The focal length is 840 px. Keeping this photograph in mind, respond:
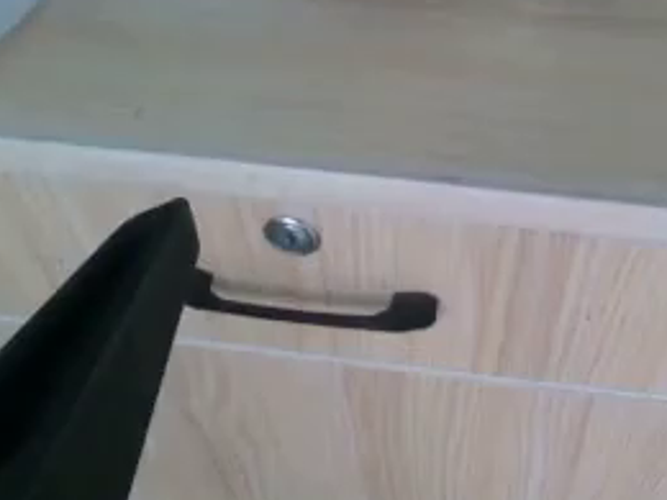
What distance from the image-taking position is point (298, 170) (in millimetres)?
322

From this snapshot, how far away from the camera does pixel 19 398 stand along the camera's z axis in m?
0.090

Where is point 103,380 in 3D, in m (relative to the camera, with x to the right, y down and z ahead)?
(-0.024, 0.014, 0.095)

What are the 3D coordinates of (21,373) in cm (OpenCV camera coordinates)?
(-3.2, 1.3, 9.2)

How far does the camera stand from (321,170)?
1.050 feet

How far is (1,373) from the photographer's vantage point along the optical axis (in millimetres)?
91

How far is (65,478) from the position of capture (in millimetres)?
85

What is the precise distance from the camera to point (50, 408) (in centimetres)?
8.8

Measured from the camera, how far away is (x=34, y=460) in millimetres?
81

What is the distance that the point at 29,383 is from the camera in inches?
3.61

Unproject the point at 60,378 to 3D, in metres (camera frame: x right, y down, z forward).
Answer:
(-0.028, 0.013, 0.092)

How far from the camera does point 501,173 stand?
12.14 inches
